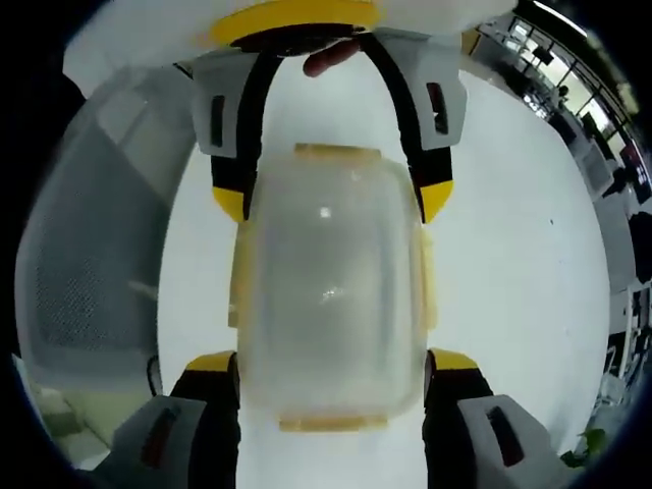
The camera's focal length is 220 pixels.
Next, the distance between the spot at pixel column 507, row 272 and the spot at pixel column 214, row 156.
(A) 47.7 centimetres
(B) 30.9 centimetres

B

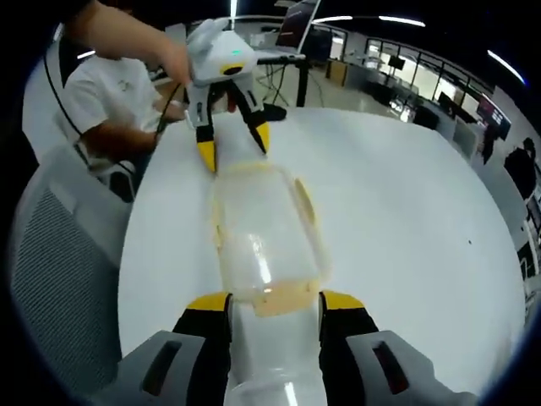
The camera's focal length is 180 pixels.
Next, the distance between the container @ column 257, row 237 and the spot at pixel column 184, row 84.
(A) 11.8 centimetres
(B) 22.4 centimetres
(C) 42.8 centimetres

B

